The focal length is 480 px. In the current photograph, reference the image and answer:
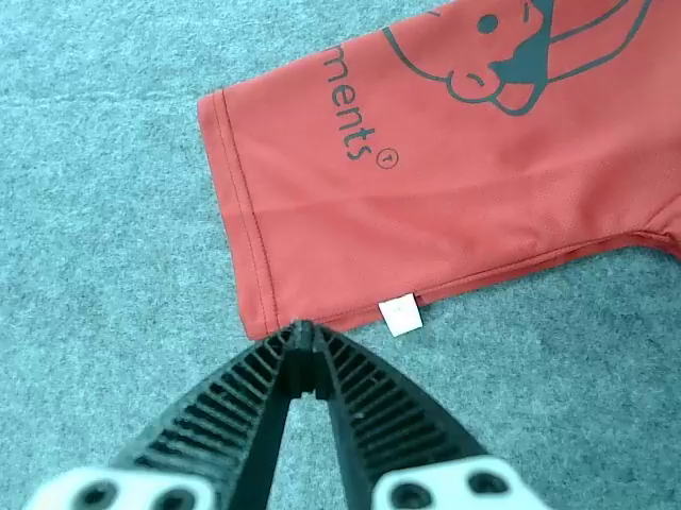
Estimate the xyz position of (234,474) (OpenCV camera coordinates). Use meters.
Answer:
(-0.015, 0.036, 0.079)

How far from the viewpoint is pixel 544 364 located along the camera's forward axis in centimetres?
21.6

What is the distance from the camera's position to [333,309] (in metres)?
0.244

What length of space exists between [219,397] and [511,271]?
0.553ft

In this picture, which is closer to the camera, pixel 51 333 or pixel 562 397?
pixel 562 397

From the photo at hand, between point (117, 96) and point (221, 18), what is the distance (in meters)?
0.082

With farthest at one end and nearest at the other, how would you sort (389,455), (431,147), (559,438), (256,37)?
(256,37), (431,147), (559,438), (389,455)

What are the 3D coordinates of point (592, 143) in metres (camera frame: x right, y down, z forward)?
(0.123, -0.050, 0.227)

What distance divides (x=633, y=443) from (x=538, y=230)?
98 millimetres

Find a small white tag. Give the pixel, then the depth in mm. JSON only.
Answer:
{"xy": [401, 317], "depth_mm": 232}

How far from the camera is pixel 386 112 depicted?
25.7 centimetres

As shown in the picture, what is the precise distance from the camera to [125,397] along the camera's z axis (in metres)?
0.266

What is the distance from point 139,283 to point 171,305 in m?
0.025

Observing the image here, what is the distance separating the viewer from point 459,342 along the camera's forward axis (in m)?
0.226

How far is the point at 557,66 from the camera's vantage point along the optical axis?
0.783ft

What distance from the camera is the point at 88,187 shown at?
0.300m

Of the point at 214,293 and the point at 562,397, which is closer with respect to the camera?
the point at 562,397

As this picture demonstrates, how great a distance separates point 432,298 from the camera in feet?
0.764
